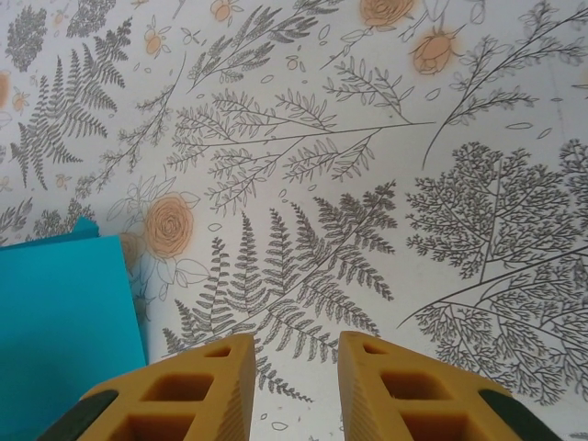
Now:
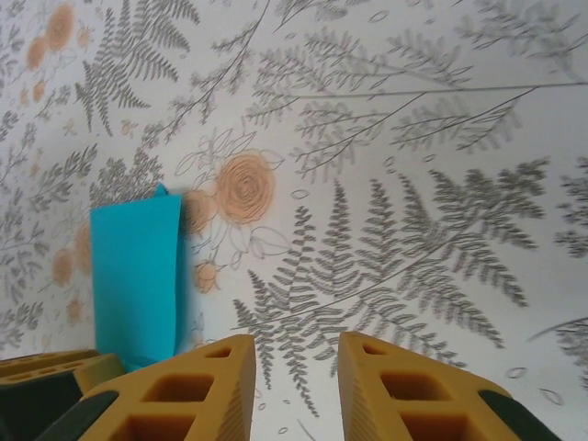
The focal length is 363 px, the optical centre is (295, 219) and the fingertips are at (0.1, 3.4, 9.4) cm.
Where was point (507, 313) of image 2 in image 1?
[380, 307]
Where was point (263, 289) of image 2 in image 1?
[188, 315]
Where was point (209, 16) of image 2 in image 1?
[133, 81]
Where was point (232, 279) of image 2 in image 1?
[161, 310]
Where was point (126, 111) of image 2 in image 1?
[60, 166]
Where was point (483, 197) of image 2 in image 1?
[354, 215]
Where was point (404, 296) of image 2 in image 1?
[303, 304]
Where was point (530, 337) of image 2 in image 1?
[399, 324]
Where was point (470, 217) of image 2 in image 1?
[346, 232]
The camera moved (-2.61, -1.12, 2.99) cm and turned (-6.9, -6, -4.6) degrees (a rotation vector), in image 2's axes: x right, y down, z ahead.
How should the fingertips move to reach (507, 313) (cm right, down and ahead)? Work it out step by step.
Same point in image 1: (380, 307)
Lens distortion: small
Without the rotation = (380, 307) rotated by (6.9, 6, 4.6) degrees = (413, 272)
Disparity in x = 413 - 507 = -94 px
Pixels from centre = 413 - 295 = 118 px
Depth = (focal length * move right - pixels from centre * move ahead) / disparity = (363 * (-2.61) - 118 * 2.99) / (-94) = (-947.43 - 352.82) / (-94) = -1300.25 / (-94) = 13.8 cm
Right of the camera = (x - centre x) * depth / focal length = (507 - 295) * 13.8 / 363 = 8.1 cm
Down from the camera = (y - centre y) * depth / focal length = (313 - 219) * 13.8 / 363 = 3.6 cm
From the fingertips = (right, down, depth) - fingertips = (8.1, 3.6, 13.8) - (0.1, 3.4, 9.4) = (8.0, 0.2, 4.4) cm
Between the fingers? no
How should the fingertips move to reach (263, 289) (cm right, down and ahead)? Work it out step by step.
Same point in image 1: (188, 315)
Lens distortion: small
Without the rotation = (188, 315) rotated by (6.9, 6, 4.6) degrees = (225, 261)
Disparity in x = 225 - 263 = -38 px
Pixels from centre = 225 - 295 = -70 px
Depth = (focal length * move right - pixels from centre * move ahead) / disparity = (363 * (-2.61) - (-70) * 2.99) / (-38) = (-947.43 - (-209.3)) / (-38) = -738.13 / (-38) = 19.4 cm
Right of the camera = (x - centre x) * depth / focal length = (263 - 295) * 19.4 / 363 = -1.7 cm
Down from the camera = (y - centre y) * depth / focal length = (289 - 219) * 19.4 / 363 = 3.7 cm
From the fingertips = (right, down, depth) - fingertips = (-1.7, 3.7, 19.4) - (0.1, 3.4, 9.4) = (-1.8, 0.3, 10.0) cm
Between the fingers? no
